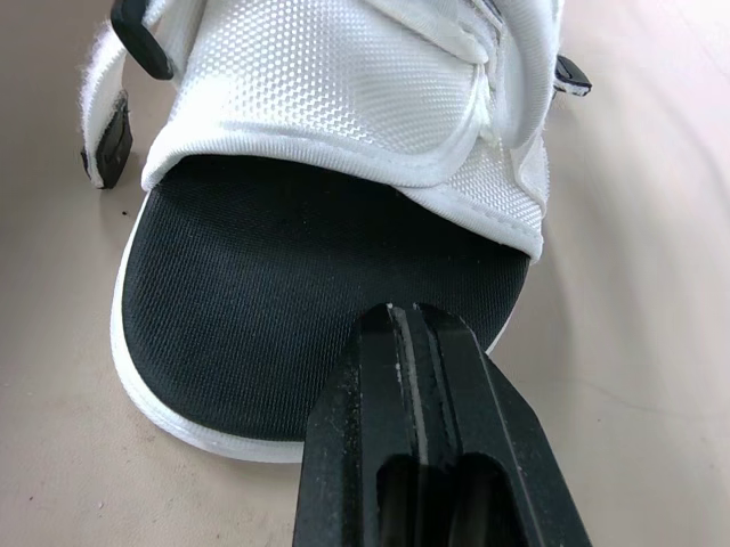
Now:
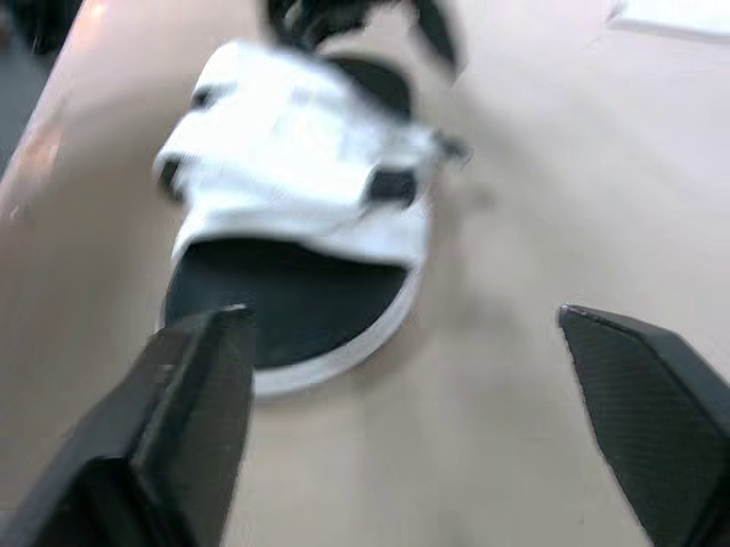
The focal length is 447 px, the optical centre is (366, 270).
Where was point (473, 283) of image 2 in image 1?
[584, 353]
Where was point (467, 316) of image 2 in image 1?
[565, 406]
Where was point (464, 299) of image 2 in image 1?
[567, 376]
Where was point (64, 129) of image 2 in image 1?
out of view
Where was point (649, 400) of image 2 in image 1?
on the gripper
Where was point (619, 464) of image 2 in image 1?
on the gripper
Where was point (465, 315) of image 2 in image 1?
[564, 404]
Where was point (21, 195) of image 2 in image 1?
out of view
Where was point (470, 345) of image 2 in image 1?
[561, 460]
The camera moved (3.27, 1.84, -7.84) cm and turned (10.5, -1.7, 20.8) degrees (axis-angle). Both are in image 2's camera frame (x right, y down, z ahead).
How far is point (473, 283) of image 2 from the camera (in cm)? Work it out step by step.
Same point in image 1: (584, 353)
Lens distortion: small
Corrected for the turn = (584, 353) rotated by (-10.5, 1.7, -20.8) degrees = (640, 350)
Shift in x = 640 - 473 = 167 px
Pixels from centre = 640 - 366 = 274 px
Depth = (focal length · move right - pixels from centre · move ahead) / shift = (447 · 3.27 - 274 · (-7.84)) / 167 = (1461.69 - (-2148.16)) / 167 = 3609.85 / 167 = 21.6 cm
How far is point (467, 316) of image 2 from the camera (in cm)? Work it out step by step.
Same point in image 1: (565, 406)
Lens distortion: small
Corrected for the turn = (565, 406) rotated by (-10.5, 1.7, -20.8) degrees = (647, 411)
Shift in x = 647 - 467 = 180 px
Pixels from centre = 647 - 366 = 281 px
Depth = (focal length · move right - pixels from centre · move ahead) / shift = (447 · 3.27 - 281 · (-7.84)) / 180 = (1461.69 - (-2203.04)) / 180 = 3664.73 / 180 = 20.4 cm
